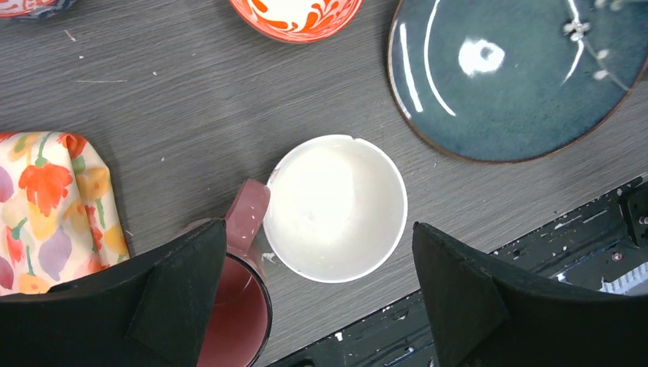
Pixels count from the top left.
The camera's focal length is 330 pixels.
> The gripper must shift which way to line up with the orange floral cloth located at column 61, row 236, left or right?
Left for the orange floral cloth located at column 61, row 236.
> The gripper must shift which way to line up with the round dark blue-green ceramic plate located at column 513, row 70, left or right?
Right for the round dark blue-green ceramic plate located at column 513, row 70.
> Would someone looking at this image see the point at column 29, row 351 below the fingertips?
Yes.
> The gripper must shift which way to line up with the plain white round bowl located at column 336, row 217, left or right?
Right for the plain white round bowl located at column 336, row 217.
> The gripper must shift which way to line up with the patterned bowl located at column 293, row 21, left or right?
Left for the patterned bowl located at column 293, row 21.
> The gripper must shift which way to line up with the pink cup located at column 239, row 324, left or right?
Left for the pink cup located at column 239, row 324.
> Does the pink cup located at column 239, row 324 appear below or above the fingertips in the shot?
In the shot, the pink cup located at column 239, row 324 is below the fingertips.
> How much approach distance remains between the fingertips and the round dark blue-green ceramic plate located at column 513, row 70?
Looks like 19.5 cm.
